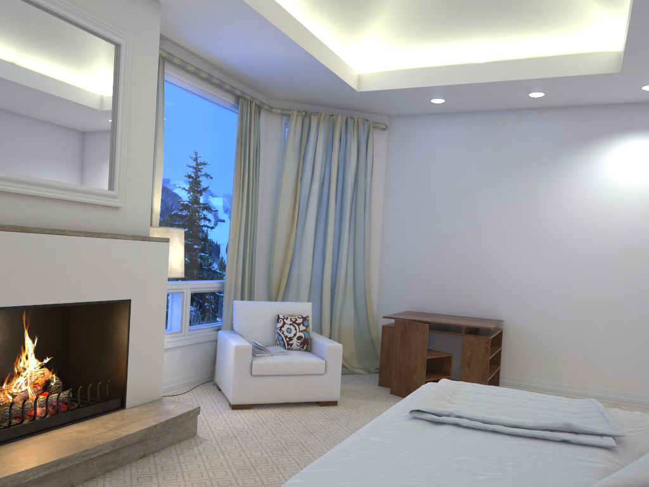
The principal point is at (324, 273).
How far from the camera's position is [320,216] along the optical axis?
5.30m

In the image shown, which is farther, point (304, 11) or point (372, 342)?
point (372, 342)

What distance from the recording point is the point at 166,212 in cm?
413

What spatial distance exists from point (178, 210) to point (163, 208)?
16cm

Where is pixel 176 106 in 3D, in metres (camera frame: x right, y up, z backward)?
(-1.10, 1.23, -4.16)

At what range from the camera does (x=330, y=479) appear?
1436 mm

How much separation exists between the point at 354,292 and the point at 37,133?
3.35 metres

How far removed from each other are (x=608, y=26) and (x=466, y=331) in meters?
2.45

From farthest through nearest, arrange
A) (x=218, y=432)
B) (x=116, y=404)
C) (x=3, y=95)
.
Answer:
(x=218, y=432), (x=116, y=404), (x=3, y=95)

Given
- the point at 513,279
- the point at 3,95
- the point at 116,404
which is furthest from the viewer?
the point at 513,279

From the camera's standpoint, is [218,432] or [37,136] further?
[218,432]

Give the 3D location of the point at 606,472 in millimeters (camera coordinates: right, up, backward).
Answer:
(781, -550, -1553)

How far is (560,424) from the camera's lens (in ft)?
6.12

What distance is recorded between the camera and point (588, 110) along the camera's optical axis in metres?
4.80

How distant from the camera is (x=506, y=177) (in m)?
5.08

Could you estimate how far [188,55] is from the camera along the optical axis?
4123 millimetres

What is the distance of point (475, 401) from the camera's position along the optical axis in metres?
2.21

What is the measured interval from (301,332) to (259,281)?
110 cm

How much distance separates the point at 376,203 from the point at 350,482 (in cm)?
433

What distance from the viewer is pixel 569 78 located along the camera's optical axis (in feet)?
13.7

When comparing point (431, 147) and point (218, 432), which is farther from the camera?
point (431, 147)

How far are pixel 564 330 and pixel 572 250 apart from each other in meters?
0.69

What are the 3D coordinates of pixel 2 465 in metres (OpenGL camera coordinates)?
(-1.29, -0.76, -2.24)
